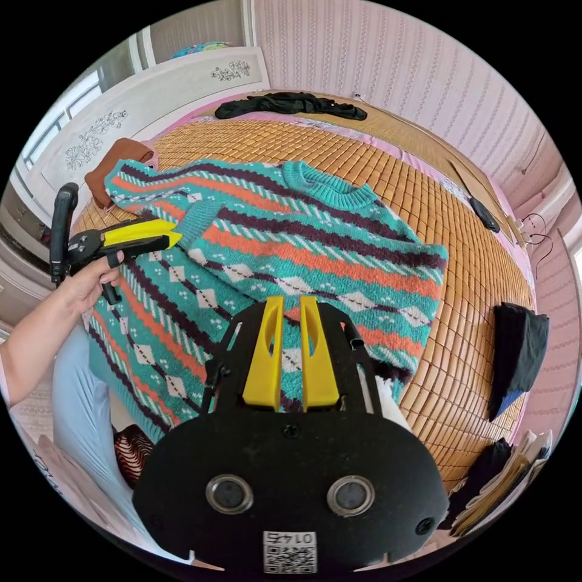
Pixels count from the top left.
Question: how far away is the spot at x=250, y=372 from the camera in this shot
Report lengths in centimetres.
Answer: 6.8 centimetres

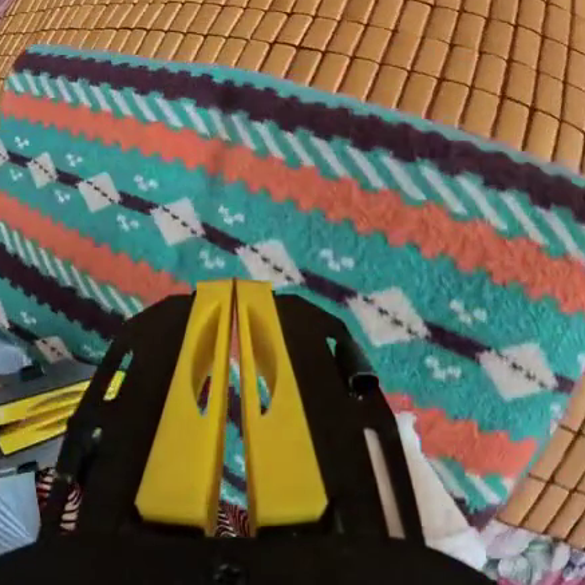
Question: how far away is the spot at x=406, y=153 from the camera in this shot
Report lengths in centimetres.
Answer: 22.7 centimetres

